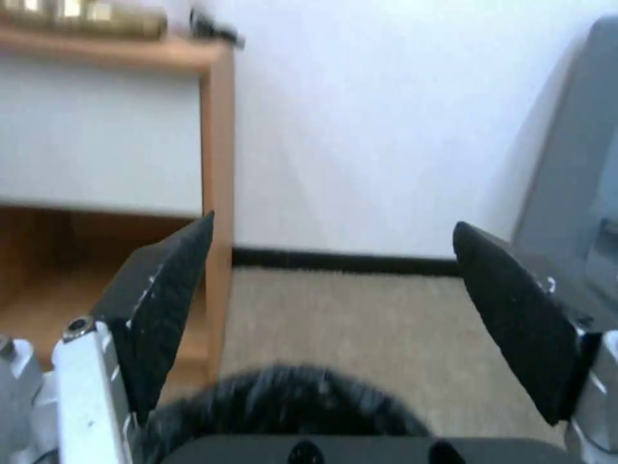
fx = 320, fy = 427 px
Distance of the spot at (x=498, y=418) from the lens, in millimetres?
633 millimetres.

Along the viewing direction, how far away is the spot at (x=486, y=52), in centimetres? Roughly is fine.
76 centimetres.

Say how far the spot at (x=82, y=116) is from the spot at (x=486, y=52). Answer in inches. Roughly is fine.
33 inches.

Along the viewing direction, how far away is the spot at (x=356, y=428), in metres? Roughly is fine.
0.29 metres.

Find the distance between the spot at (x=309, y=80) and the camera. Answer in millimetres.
736 millimetres.

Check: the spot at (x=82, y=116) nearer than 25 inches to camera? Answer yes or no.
Yes.

